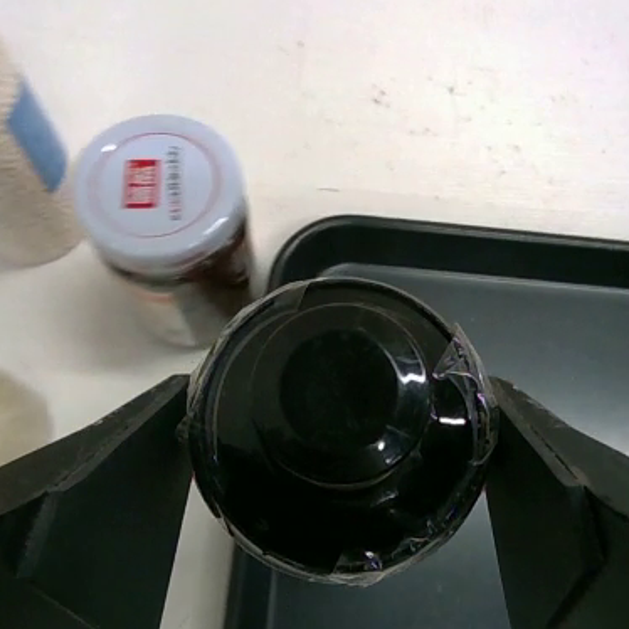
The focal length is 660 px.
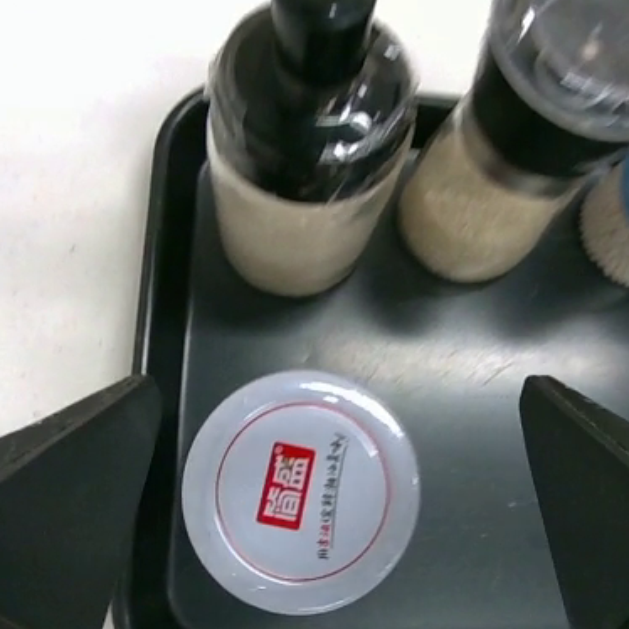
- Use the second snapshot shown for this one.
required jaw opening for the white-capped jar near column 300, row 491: 6.2 centimetres.
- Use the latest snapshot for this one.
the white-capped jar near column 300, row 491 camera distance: 16.9 centimetres.
